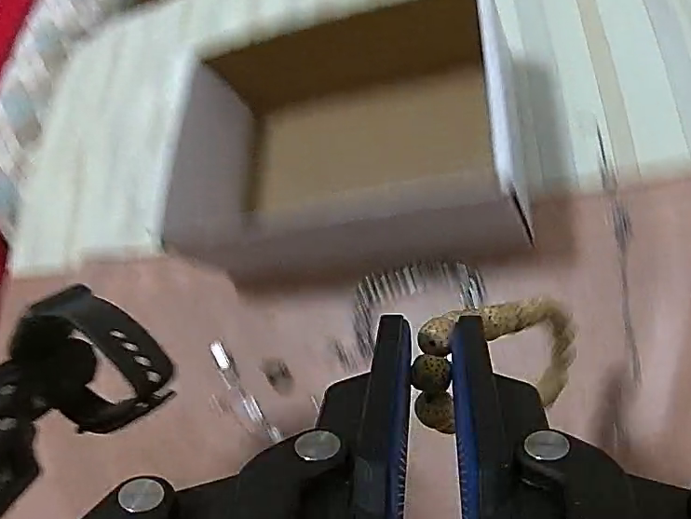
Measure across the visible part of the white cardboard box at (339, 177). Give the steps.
Real size ≈ 14.2 cm
Endpoints: (318, 23), (353, 274)
Size in the image = √((353 - 318)² + (274 - 23)²) = 253 px
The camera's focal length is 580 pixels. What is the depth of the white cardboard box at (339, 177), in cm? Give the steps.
Distance from the camera = focal length × real size / size in the image = 580 × 14.2 / 253 = 32.6 cm
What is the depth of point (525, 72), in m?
0.323
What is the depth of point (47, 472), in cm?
30.2
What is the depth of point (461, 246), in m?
0.286
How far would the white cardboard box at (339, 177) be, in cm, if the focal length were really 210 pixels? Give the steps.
Distance from the camera = focal length × real size / size in the image = 210 × 14.2 / 253 = 11.8 cm
